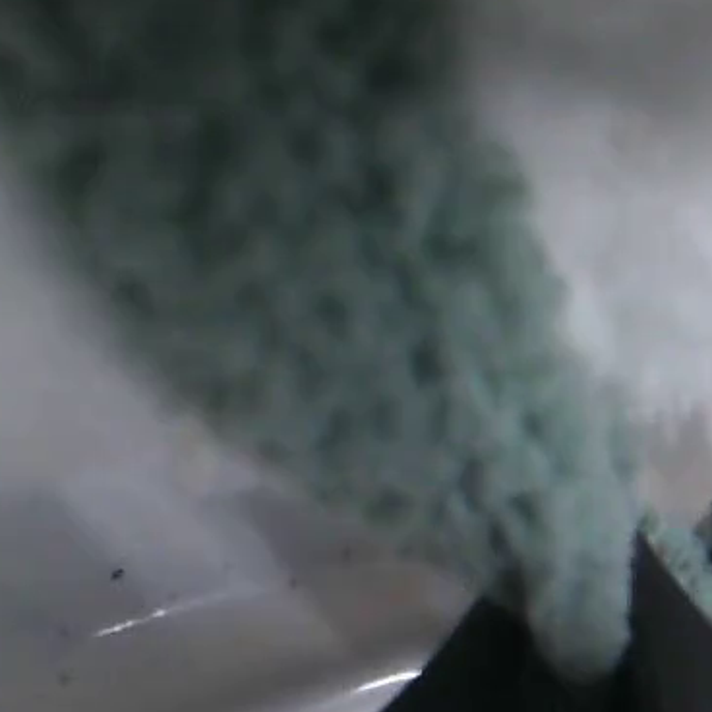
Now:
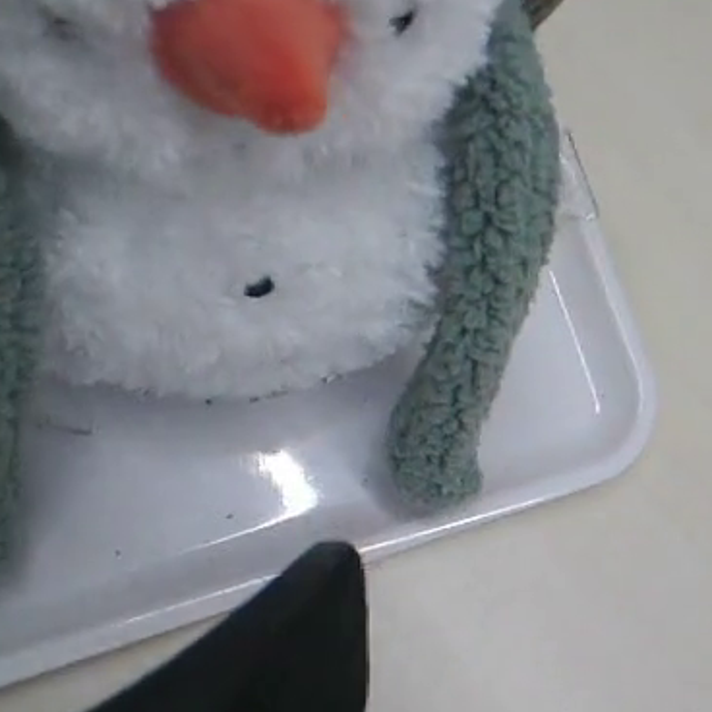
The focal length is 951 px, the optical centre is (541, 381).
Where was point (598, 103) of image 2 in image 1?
out of view
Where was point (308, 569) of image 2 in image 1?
on the gripper
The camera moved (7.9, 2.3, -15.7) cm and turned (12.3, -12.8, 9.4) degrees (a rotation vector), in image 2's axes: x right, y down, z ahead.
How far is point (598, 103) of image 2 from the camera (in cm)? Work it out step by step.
Match in image 1: out of view, so can't triangulate
Depth by eye ~ 37.0 cm
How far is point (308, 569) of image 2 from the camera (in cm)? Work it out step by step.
Match in image 1: it moves with the camera, so can't triangulate
Depth by eye ~ 10.6 cm
